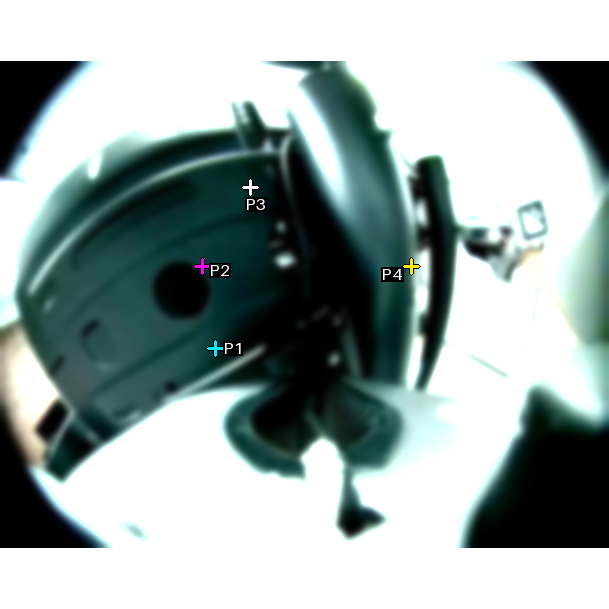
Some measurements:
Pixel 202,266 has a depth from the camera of 6.1 cm.
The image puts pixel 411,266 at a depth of 6.7 cm.
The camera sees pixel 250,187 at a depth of 6.3 cm.
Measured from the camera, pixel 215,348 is 7.1 cm away.
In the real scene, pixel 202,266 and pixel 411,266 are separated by 10.9 cm, point to point.
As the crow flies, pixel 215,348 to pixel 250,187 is 9.1 cm.
